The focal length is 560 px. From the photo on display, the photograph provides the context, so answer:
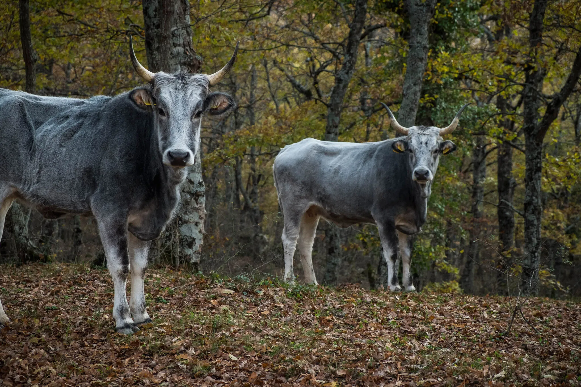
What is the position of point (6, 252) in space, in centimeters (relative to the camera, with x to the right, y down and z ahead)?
(-584, 121, 1152)

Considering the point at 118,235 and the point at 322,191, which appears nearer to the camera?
the point at 118,235

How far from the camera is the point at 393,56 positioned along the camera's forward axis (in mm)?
20922

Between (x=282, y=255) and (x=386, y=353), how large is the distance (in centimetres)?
655

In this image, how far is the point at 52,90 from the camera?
18156mm

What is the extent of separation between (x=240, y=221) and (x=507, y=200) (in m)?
16.0

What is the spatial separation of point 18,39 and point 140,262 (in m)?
12.2

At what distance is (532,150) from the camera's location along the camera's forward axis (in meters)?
13.6

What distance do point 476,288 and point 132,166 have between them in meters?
26.9

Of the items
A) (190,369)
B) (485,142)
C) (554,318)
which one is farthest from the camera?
(485,142)

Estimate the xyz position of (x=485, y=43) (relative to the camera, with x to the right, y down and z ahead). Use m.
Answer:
(8.98, -6.90, 25.80)

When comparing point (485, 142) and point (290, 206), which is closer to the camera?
point (290, 206)

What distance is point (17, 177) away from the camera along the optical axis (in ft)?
22.3

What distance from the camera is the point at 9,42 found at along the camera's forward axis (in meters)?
16.0

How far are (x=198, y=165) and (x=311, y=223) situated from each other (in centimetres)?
332

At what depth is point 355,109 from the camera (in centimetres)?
2808

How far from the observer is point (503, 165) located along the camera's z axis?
2166 centimetres

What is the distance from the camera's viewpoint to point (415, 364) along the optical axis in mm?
5605

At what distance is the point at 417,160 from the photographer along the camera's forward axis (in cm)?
1060

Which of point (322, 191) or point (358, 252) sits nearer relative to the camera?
point (322, 191)

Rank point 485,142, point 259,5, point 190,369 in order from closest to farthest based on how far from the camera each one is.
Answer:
point 190,369, point 259,5, point 485,142

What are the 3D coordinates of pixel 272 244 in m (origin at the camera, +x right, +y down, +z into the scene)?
(-1.07, 2.99, 32.78)

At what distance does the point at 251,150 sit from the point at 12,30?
15.7 meters
